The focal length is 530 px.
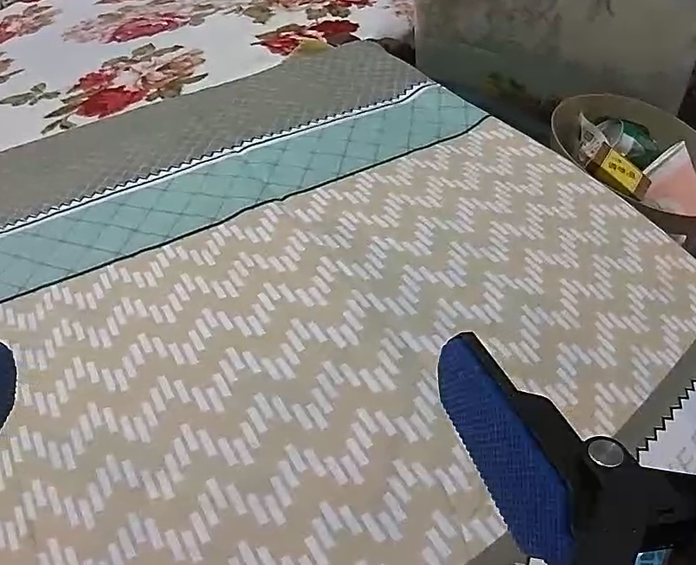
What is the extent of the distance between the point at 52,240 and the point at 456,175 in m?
0.326

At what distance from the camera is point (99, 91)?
66.8 centimetres

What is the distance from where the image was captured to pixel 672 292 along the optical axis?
0.336 metres

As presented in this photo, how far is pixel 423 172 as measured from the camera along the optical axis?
0.430 metres

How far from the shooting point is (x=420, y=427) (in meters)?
0.270

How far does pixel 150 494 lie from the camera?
0.232 metres

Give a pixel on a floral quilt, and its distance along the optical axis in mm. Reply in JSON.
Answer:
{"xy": [89, 35], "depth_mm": 868}

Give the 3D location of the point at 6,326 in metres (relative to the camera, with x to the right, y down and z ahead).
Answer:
(-0.216, 0.036, 0.292)

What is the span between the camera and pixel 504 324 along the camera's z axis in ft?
1.045

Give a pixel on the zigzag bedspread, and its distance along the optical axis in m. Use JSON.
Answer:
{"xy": [245, 381], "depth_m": 0.284}

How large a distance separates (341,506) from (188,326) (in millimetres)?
141

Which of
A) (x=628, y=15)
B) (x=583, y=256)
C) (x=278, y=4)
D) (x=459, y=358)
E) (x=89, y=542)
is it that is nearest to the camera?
(x=459, y=358)

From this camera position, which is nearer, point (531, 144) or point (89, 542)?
point (89, 542)

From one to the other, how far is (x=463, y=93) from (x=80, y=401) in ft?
2.167

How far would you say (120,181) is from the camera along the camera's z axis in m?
0.414

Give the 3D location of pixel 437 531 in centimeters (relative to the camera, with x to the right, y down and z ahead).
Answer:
(4.7, 11.8, 23.1)

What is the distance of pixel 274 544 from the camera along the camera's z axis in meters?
0.224

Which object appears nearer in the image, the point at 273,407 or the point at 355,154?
the point at 273,407

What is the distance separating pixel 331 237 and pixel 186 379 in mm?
145
